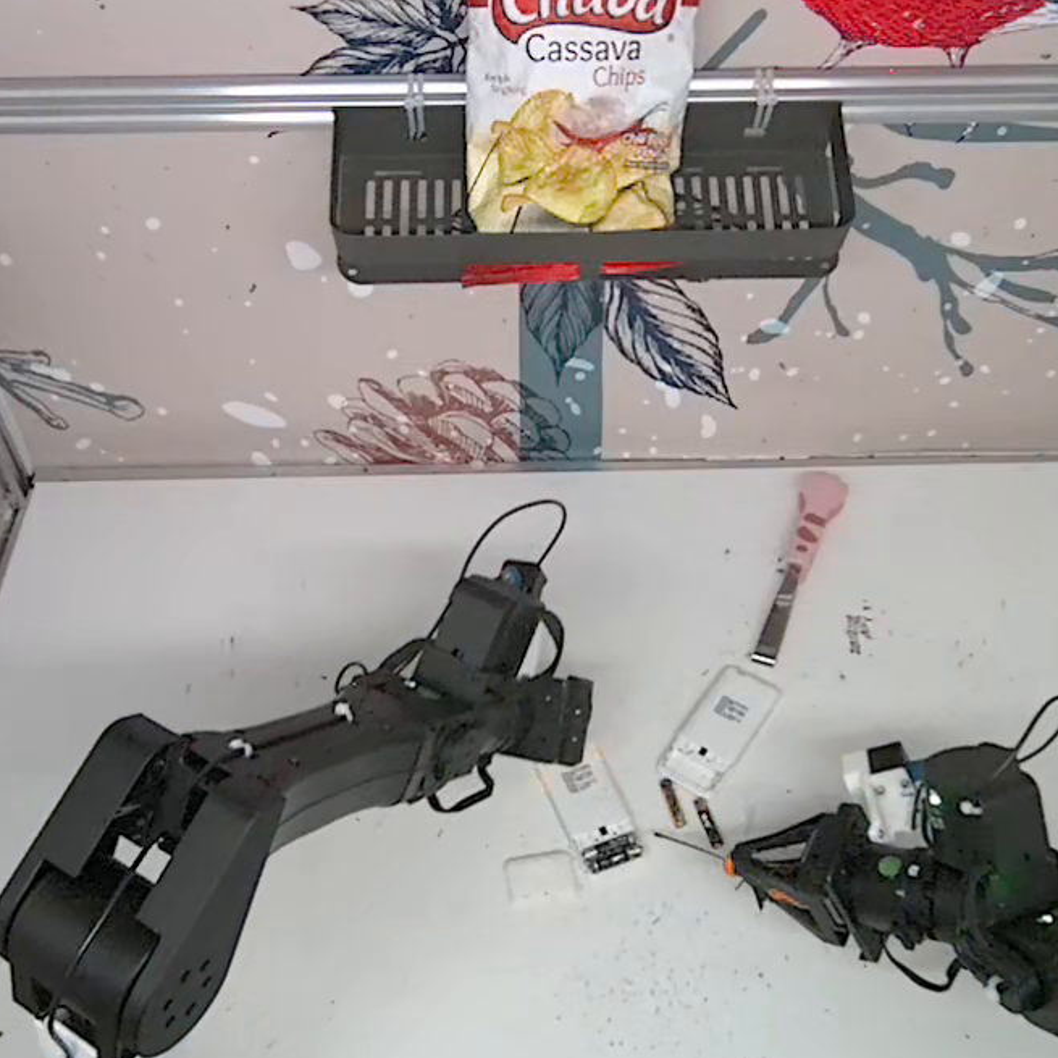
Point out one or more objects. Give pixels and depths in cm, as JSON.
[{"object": "white battery cover", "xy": [546, 874], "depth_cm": 93.8}, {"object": "black wire basket shelf", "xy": [769, 189], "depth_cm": 96.5}, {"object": "red cassava chips bag", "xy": [583, 13], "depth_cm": 84.3}]
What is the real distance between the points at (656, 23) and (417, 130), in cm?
21.0
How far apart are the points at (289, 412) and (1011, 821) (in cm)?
81.7
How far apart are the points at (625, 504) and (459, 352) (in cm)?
22.7
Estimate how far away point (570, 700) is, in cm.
90.3
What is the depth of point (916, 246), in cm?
109.6
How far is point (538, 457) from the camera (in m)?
1.273
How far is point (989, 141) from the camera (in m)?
1.016
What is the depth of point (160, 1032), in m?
0.512
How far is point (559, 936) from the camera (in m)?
0.911
